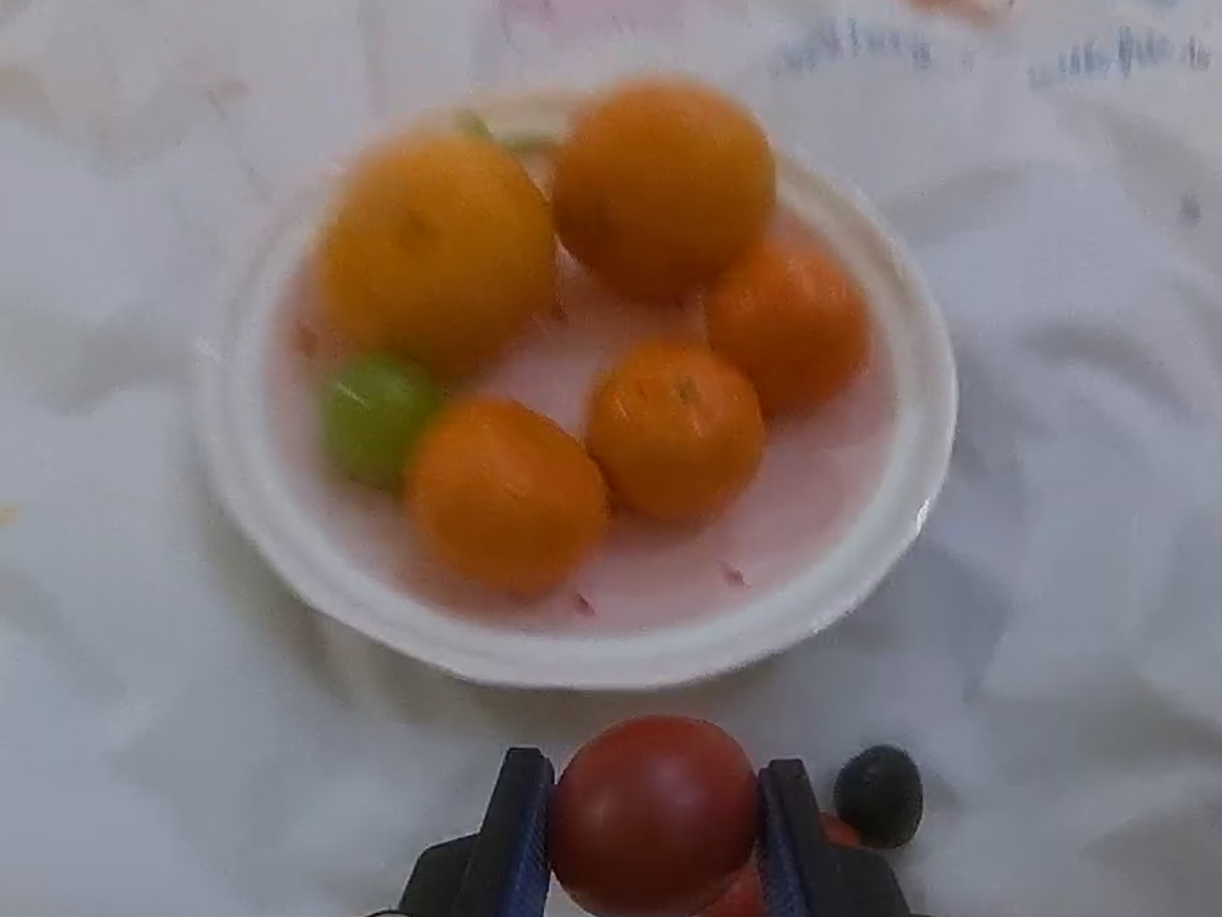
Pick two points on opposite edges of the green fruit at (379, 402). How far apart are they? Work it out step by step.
Physical size ~ 3.1 cm
Edges: (342, 474), (402, 360)
Size in the image = sqrt((402 - 342)**2 + (474 - 360)**2) = 129 px
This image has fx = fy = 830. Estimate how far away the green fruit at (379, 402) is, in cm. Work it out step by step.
Distance = focal length * physical size / size in the image = 830 * 3.1 / 129 = 19.9 cm
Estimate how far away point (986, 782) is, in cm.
18.9
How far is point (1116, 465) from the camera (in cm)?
21.7
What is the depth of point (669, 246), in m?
0.203
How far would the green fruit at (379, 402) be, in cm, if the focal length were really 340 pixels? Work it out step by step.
Distance = focal length * physical size / size in the image = 340 * 3.1 / 129 = 8.2 cm
